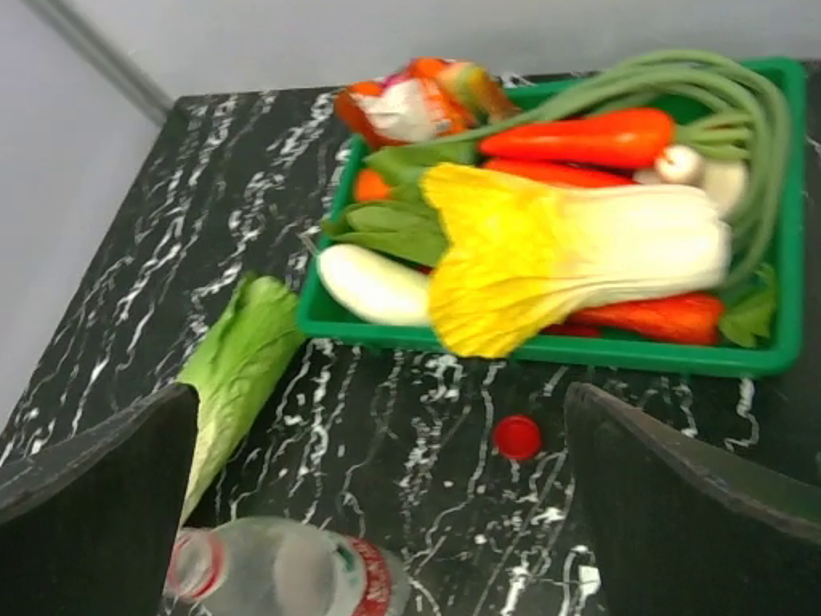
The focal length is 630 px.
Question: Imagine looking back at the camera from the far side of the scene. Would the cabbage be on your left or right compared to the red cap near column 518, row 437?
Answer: right

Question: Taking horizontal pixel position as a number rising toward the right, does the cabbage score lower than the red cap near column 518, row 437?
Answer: yes

